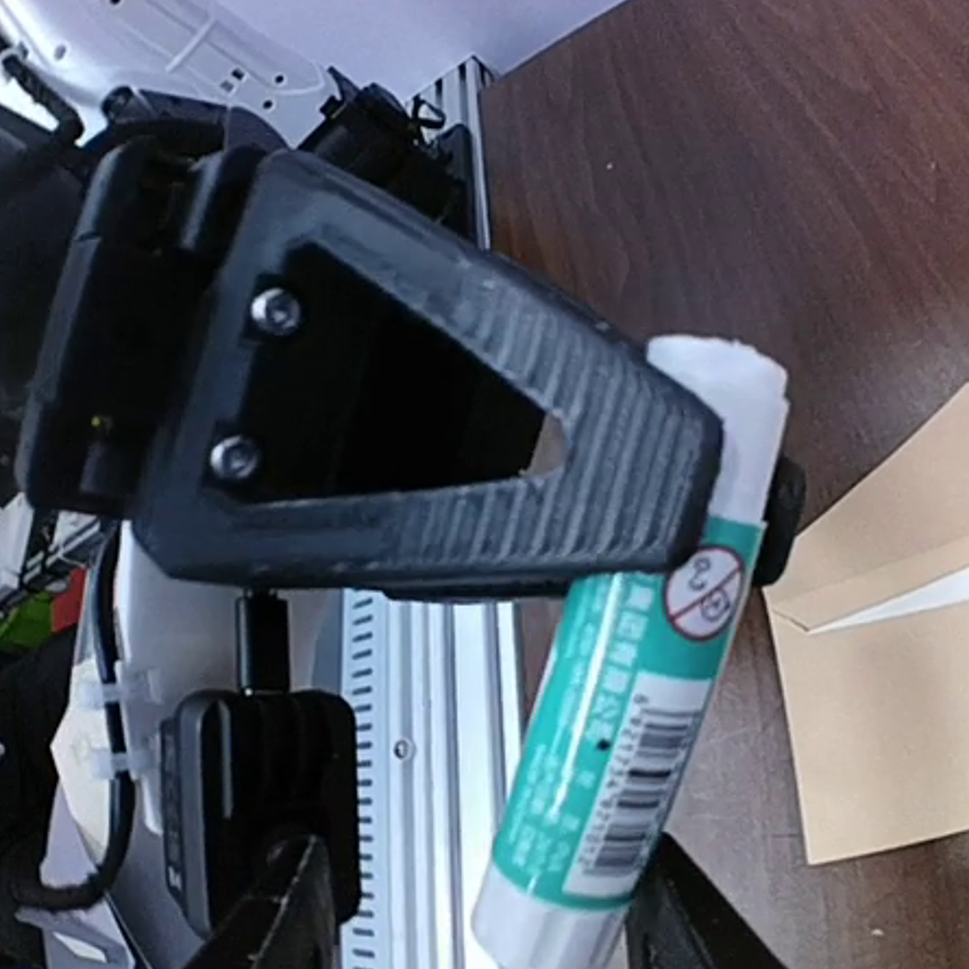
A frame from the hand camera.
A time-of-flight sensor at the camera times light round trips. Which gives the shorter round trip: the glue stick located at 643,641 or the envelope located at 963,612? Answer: the glue stick
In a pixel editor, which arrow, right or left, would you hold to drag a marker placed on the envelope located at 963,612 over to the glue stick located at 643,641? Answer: left
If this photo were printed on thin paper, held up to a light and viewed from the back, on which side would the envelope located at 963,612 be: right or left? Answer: left
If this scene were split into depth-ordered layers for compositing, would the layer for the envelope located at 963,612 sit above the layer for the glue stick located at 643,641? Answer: no
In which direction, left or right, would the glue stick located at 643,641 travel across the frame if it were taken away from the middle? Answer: right
